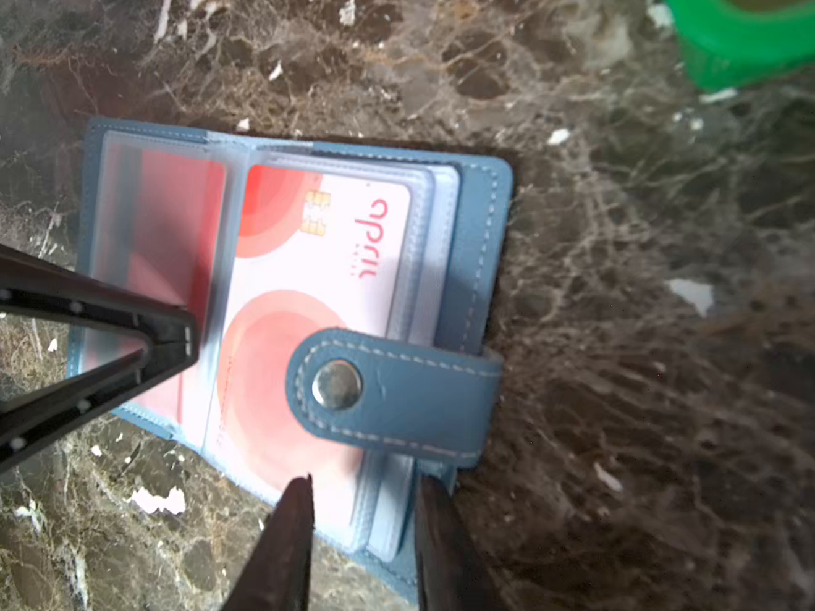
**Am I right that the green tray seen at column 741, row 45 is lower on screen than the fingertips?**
no

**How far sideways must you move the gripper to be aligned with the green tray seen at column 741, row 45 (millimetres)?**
right: 47

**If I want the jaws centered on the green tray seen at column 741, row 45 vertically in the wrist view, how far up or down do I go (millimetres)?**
up: 87

